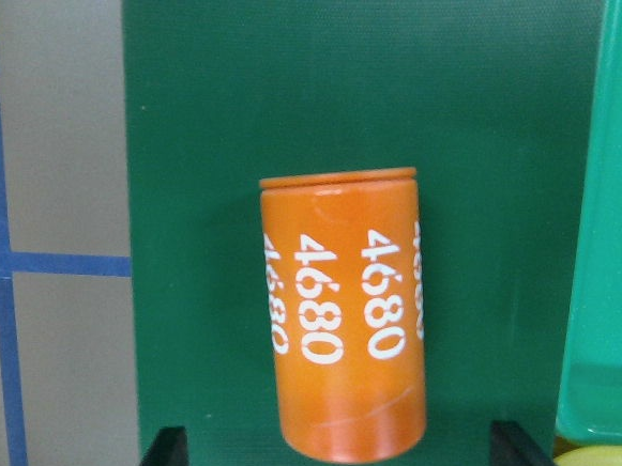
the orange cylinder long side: 0.082m
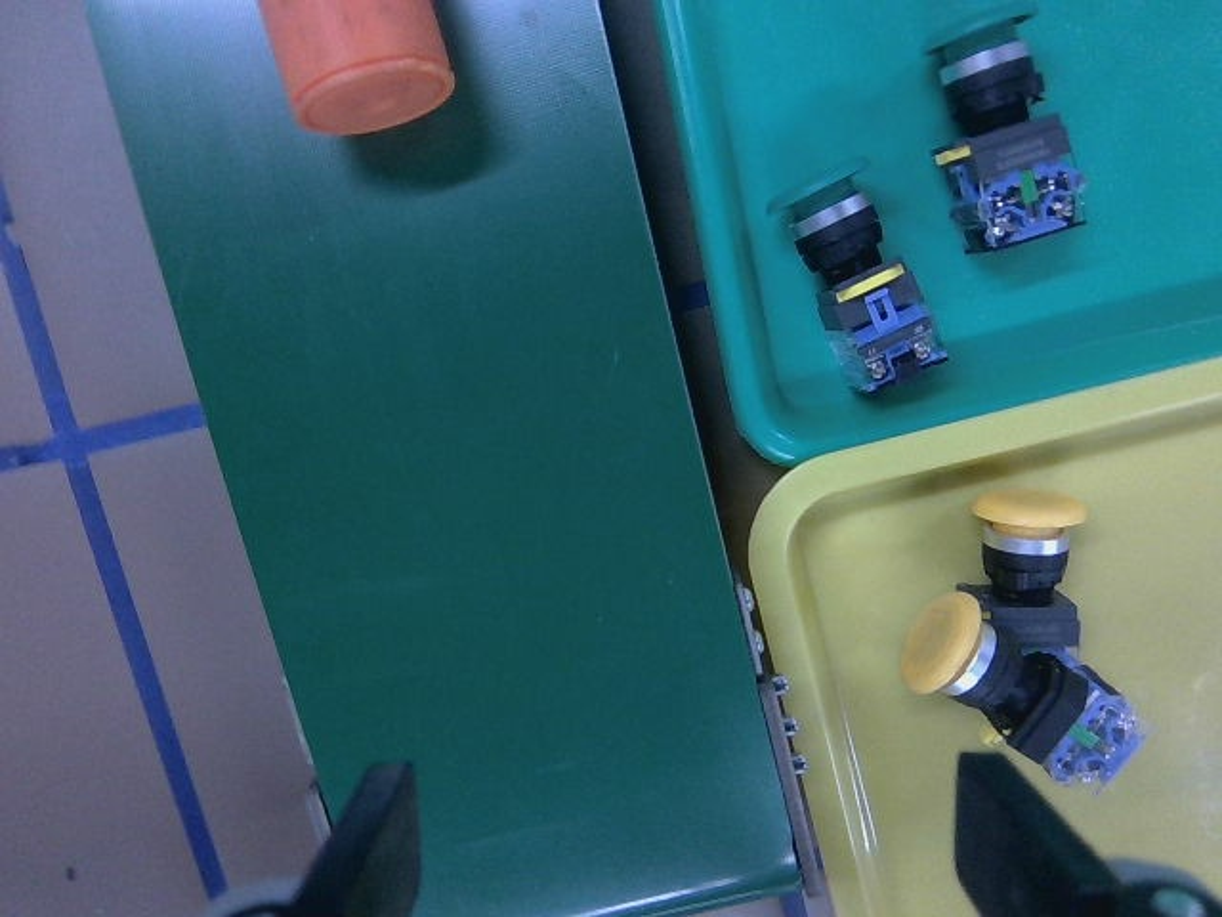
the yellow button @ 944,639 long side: 0.038m
